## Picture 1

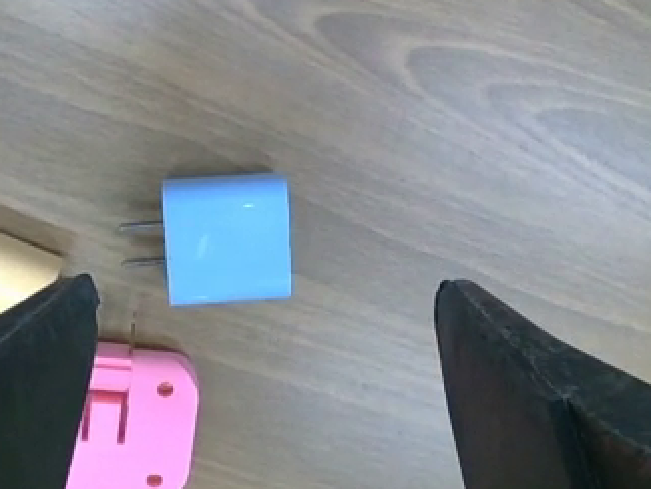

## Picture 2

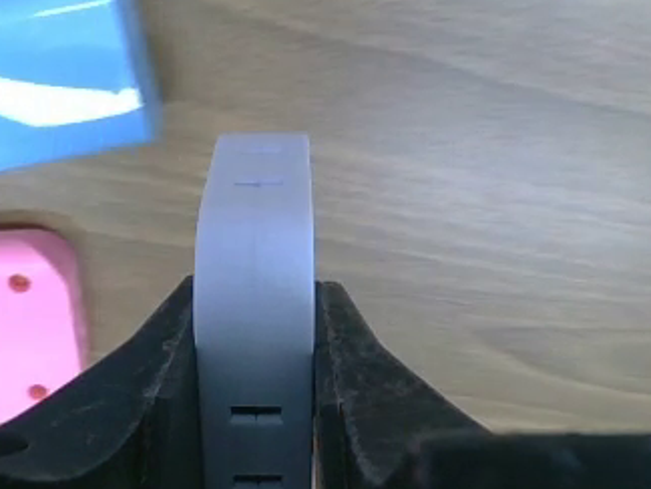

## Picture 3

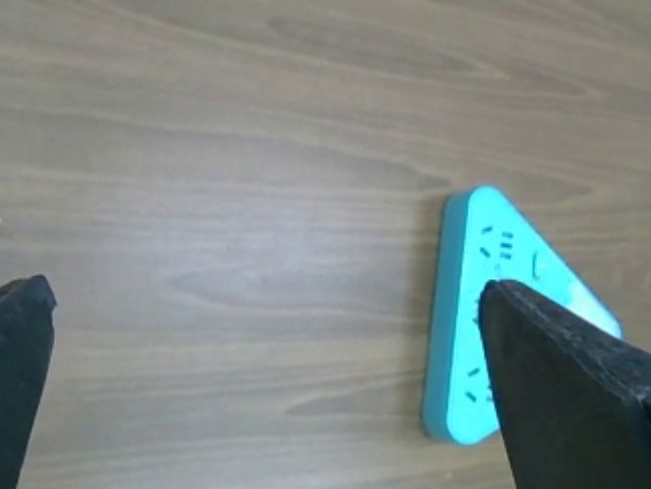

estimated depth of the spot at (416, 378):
47.3cm
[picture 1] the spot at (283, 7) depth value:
27.1cm
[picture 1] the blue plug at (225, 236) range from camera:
26.0cm
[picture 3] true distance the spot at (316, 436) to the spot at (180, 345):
9.4cm
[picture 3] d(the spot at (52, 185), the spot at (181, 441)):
14.0cm
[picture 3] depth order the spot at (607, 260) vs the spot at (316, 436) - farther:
the spot at (607, 260)
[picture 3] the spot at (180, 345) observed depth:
39.7cm
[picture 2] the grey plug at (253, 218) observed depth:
10.9cm
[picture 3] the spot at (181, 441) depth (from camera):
39.3cm
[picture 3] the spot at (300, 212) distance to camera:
44.1cm
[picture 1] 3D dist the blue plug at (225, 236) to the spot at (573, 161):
14.0cm
